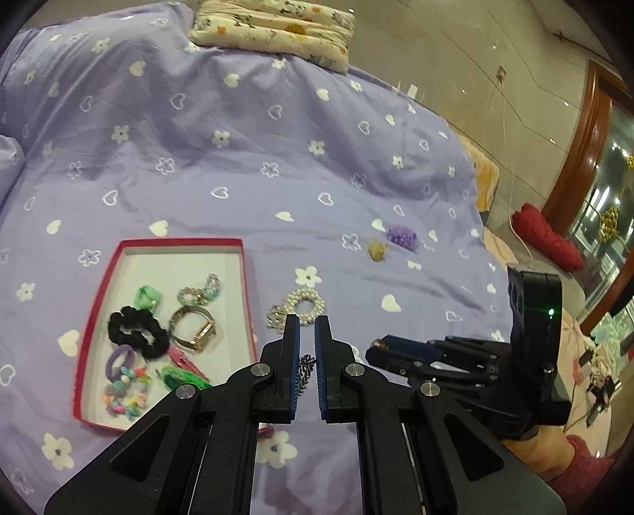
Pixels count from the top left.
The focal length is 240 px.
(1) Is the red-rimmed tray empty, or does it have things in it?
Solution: It has several small accessories in it.
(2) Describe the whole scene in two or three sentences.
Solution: A bed covered in purple fabric with white hearts and flowers fills most of the view, with a folded yellow patterned cloth at the far end and a tiled wall behind it. A shallow white tray with a red rim holds hair ties and bracelets, while a pearl bracelet and a purple frilly item lie outside it. Black gripper jaws reach in from the bottom, and a hand holding another black device is visible on the right.
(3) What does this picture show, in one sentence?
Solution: A black two-jawed gripper is held over a purple bed where a red-rimmed white tray holds hair ties and bracelets, with a few more small accessories lying outside it.
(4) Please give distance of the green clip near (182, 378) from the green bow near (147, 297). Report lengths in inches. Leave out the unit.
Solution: 5.1
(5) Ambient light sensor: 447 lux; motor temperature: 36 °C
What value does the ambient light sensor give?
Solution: The ambient light sensor reads 447 lux.
